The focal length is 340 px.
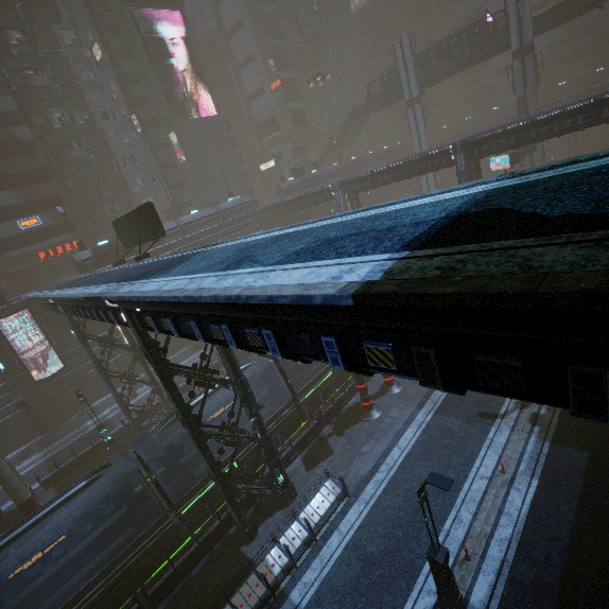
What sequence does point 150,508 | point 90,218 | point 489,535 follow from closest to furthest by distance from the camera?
point 489,535
point 150,508
point 90,218

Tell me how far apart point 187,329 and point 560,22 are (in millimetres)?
57762

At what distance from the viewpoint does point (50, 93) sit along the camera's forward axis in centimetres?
4184

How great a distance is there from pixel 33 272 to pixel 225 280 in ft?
154

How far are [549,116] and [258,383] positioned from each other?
2743cm

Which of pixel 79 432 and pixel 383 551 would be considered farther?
pixel 79 432

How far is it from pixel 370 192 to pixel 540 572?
208 feet

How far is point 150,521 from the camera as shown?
50.6 ft

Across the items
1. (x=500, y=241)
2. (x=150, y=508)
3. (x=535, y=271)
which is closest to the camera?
(x=535, y=271)

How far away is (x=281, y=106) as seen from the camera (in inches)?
2902

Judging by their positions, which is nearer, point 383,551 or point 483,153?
point 383,551

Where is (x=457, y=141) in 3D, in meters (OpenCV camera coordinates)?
(12.69, -13.52, 28.96)

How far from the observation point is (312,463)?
1754 centimetres

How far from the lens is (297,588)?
40.1 feet

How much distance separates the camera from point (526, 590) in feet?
33.9

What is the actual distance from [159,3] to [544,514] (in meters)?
68.5

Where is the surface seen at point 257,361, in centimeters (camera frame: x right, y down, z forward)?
(-289, 345, 2040)

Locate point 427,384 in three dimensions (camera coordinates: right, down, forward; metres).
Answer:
(1.35, 0.89, 3.79)

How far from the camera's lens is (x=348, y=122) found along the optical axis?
2439 inches

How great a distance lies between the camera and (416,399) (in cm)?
1960

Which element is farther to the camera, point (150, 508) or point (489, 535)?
point (150, 508)

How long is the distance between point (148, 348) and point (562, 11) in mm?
55764

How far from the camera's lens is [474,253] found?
9.89 ft
